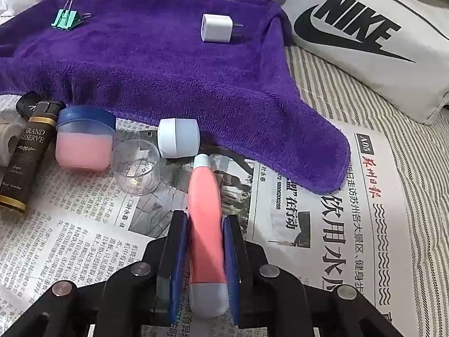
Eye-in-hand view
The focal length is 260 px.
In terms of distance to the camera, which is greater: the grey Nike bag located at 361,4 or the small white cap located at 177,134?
grey Nike bag
